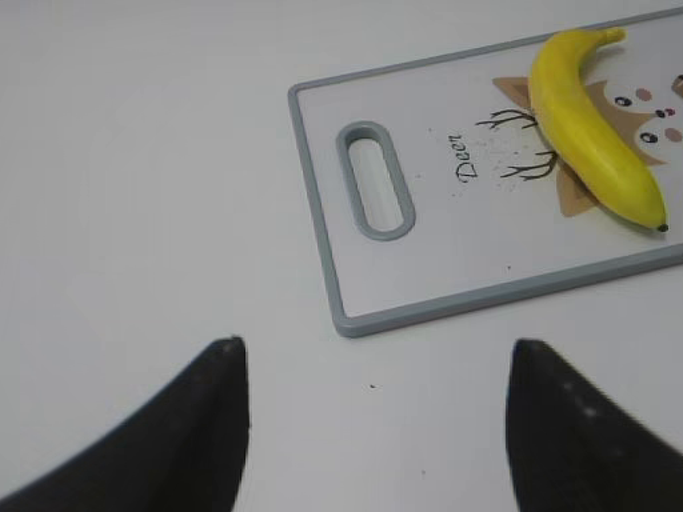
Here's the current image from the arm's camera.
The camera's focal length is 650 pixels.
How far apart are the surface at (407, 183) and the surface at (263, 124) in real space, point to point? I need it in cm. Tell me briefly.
About 12.7 cm, straight-line.
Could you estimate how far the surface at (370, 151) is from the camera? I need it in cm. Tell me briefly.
Roughly 46.6 cm from the viewpoint.
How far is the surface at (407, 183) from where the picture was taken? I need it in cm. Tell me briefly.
Somewhere near 44.2 cm.
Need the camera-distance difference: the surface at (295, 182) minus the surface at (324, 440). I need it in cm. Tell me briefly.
10.7 cm, approximately.
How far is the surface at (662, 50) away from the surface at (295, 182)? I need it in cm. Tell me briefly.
Best guess: 30.2 cm.
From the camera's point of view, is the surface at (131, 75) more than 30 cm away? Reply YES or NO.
YES
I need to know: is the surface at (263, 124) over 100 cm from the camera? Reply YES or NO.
NO
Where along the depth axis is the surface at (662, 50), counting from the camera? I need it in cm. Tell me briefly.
49.3 cm from the camera.
